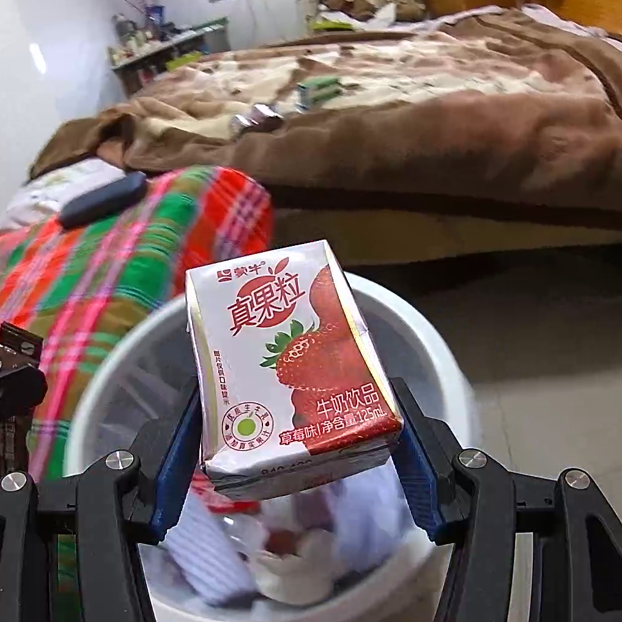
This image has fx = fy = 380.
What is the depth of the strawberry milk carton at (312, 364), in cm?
10.5
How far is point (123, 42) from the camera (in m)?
2.05
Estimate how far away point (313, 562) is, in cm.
14.7
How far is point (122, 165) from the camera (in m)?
0.81
